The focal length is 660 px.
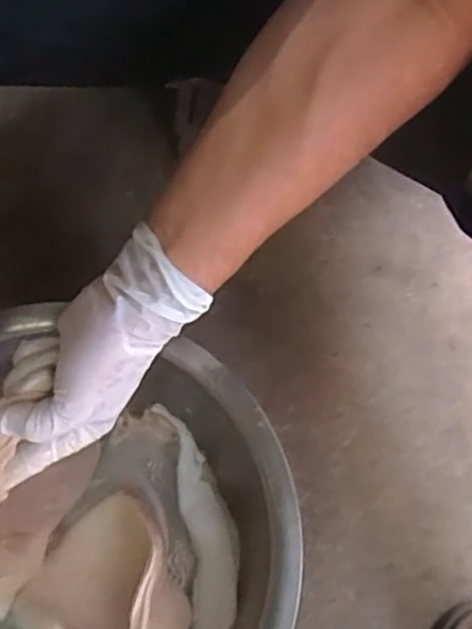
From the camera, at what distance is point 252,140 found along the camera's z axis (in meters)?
0.34

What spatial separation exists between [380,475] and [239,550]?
13.6 centimetres

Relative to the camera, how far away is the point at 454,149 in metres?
0.33

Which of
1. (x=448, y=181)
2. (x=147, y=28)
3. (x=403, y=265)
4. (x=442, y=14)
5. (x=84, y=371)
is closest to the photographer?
(x=442, y=14)

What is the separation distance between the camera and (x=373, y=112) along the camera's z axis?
12.56 inches

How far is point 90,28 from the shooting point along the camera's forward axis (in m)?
0.46

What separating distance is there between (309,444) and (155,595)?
0.581 ft

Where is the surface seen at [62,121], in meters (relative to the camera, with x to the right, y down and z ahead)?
(-0.172, -0.191, 0.654)

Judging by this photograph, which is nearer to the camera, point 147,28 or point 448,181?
point 448,181

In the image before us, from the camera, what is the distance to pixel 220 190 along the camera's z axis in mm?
359

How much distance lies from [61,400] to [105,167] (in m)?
0.32

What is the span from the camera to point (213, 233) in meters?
0.37

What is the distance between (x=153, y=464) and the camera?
54.4 centimetres

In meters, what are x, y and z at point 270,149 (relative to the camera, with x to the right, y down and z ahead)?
(0.018, -0.086, 0.337)

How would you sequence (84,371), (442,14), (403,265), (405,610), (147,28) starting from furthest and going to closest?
(403,265)
(405,610)
(147,28)
(84,371)
(442,14)

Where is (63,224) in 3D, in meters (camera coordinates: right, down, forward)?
(-0.163, -0.085, 0.629)

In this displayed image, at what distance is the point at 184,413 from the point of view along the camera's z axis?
0.54 m

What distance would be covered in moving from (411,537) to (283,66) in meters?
0.39

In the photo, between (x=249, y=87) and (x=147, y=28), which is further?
(x=147, y=28)

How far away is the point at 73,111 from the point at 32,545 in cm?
40.3

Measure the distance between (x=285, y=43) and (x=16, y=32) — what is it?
0.21 metres

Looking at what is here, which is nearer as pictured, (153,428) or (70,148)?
(153,428)

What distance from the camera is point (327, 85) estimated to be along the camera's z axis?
31.9cm
